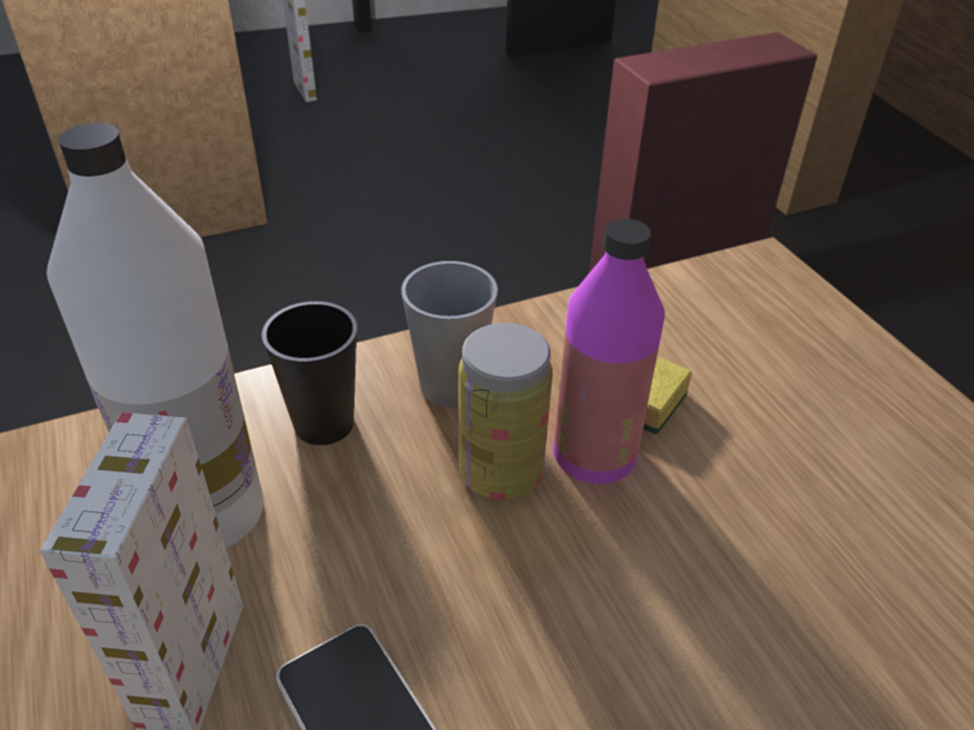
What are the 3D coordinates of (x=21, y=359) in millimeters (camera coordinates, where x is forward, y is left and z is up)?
(2183, 1175, 13)

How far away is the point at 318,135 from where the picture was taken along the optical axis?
311.0cm

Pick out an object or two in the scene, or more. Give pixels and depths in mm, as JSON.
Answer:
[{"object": "bottle", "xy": [609, 360], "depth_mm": 604}]

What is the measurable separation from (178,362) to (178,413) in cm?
4.0

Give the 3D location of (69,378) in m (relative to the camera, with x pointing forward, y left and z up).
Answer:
(2.134, 1.029, -0.034)

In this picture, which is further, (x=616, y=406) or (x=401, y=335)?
(x=401, y=335)

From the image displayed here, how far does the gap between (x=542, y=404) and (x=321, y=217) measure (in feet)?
7.26

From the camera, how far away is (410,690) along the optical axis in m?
0.55

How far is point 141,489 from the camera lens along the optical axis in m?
0.44

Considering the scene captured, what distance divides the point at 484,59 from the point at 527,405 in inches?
130.39

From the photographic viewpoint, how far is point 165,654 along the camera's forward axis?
0.47 metres

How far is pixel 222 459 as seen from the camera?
588 millimetres

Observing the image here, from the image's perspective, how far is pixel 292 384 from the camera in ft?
2.17

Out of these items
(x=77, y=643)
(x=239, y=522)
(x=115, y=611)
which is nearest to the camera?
(x=115, y=611)

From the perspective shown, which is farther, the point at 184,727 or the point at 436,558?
the point at 436,558

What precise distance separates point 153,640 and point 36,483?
11.42 inches

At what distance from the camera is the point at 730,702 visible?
556 millimetres

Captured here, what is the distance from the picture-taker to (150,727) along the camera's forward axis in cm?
52.7
